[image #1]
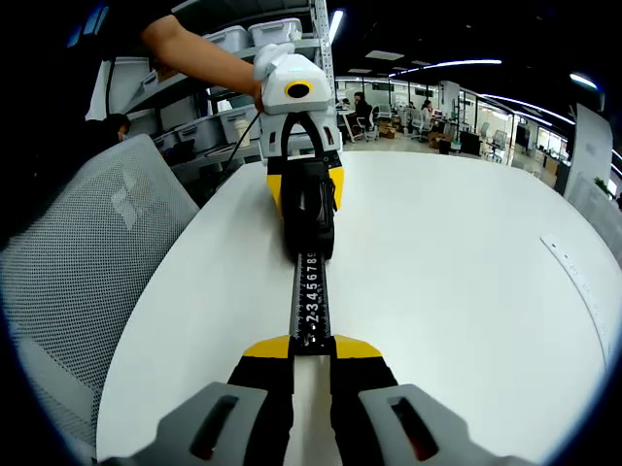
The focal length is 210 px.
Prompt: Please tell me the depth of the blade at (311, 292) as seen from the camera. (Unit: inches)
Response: 6.0in

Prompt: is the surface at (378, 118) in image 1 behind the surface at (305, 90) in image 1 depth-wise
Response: yes

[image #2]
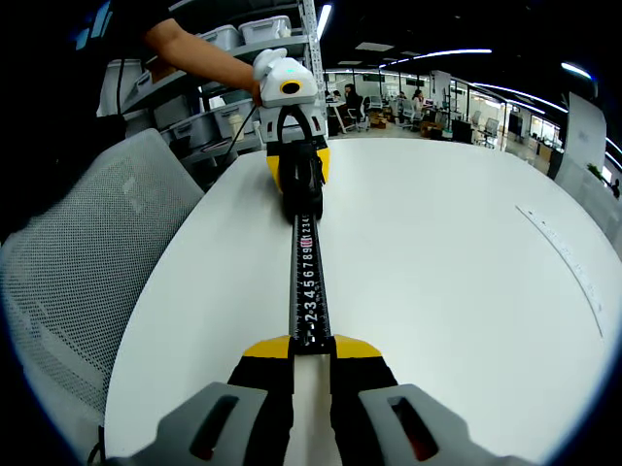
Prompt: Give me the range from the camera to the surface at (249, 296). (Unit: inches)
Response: 6.6in

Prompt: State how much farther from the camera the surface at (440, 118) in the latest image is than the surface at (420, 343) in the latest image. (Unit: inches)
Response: 132.4in

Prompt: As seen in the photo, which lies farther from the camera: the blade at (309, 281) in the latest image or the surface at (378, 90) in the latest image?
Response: the surface at (378, 90) in the latest image

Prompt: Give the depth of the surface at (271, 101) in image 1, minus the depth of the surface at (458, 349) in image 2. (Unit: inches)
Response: 2.7in

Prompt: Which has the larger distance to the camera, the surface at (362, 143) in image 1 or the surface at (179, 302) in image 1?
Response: the surface at (362, 143) in image 1

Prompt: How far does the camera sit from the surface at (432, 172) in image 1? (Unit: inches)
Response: 15.4in

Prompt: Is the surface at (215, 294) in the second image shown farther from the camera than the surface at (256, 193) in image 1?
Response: no

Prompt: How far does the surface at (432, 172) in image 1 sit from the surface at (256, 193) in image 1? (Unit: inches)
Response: 14.8in

